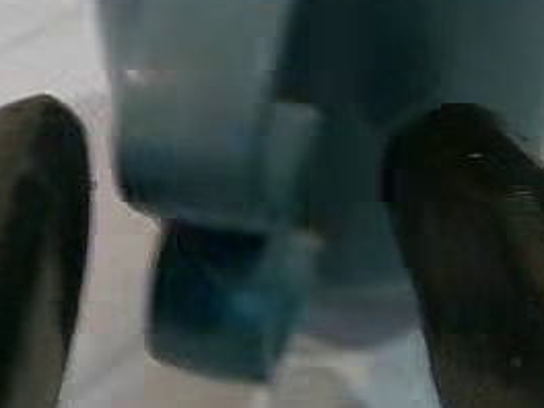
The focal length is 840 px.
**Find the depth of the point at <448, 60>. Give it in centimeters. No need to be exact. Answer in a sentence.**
The point at <448, 60> has a depth from the camera of 10 cm.

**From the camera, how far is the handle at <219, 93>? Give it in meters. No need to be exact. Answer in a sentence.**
The estimated depth of the handle at <219, 93> from the camera is 0.08 m.

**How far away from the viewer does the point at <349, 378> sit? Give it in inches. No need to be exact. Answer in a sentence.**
The point at <349, 378> is at a depth of 5 in.

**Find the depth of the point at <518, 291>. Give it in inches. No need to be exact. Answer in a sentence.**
Along the camera's viewing axis, the point at <518, 291> is 3 in out.

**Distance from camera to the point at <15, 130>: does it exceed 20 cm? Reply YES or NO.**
NO

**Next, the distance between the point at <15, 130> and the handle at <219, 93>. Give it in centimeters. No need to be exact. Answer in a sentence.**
Measured point to point, the point at <15, 130> and the handle at <219, 93> are 2 cm apart.

